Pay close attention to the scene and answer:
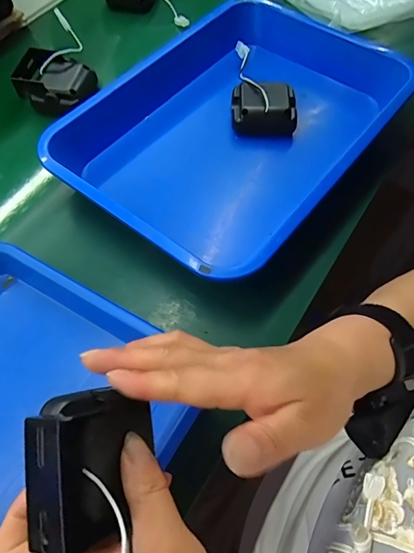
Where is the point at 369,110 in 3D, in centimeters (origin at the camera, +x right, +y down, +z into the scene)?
(19.3, -19.6, 46.9)

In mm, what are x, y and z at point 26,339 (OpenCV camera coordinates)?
(-160, 56, 347)

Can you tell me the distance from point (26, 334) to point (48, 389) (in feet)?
0.175

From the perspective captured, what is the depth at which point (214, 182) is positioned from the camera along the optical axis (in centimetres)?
41.5

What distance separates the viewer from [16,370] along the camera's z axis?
1.108 ft

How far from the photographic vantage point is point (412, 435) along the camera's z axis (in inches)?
9.15

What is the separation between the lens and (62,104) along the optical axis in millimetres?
481

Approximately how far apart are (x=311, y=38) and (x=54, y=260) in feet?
1.349

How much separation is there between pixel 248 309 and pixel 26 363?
0.206m

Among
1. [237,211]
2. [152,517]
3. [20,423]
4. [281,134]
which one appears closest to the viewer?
[152,517]

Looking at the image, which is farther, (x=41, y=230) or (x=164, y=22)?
(x=164, y=22)

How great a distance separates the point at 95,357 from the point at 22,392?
154mm

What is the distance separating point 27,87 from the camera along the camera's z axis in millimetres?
475

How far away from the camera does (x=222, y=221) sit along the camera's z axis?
0.393m

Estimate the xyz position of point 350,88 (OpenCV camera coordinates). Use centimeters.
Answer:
(17.7, -23.1, 49.1)

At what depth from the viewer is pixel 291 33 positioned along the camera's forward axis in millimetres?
511

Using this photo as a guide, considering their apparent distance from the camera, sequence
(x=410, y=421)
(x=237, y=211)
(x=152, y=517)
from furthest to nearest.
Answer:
1. (x=237, y=211)
2. (x=410, y=421)
3. (x=152, y=517)

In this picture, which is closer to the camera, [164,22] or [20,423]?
[20,423]

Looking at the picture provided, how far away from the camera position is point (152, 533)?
17.8 centimetres

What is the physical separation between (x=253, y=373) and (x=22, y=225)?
0.317 m

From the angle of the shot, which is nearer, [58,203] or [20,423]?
[20,423]

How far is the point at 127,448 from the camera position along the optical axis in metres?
0.204

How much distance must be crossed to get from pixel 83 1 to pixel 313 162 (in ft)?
1.536
